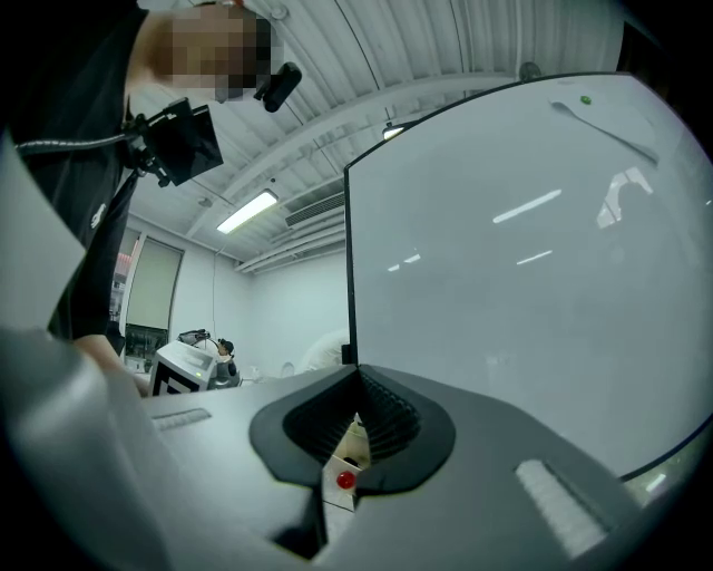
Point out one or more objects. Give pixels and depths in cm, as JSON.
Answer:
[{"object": "strip light", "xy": [247, 210], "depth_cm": 170.2}]

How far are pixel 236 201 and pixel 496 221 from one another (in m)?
2.71

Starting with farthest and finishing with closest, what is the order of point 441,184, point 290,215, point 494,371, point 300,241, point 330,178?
point 300,241 > point 290,215 > point 330,178 > point 441,184 > point 494,371

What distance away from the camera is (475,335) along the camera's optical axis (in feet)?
0.74

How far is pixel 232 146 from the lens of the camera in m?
1.19

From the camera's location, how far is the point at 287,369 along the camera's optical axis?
212.4 cm

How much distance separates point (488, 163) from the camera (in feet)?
0.78

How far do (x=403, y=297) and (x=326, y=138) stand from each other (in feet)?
5.70

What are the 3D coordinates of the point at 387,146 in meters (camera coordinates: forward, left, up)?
(0.413, -0.083, 0.396)

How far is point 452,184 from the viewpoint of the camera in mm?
282

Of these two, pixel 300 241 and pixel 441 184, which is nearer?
pixel 441 184

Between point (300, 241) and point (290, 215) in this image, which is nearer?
point (290, 215)

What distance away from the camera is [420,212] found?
0.32 metres

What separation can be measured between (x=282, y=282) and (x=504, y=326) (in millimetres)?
3290

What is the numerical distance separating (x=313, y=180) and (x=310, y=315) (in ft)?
6.47

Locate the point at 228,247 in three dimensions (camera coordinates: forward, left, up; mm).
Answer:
(2773, 2539, 670)

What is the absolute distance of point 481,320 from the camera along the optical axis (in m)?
0.22

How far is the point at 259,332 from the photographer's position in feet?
10.00
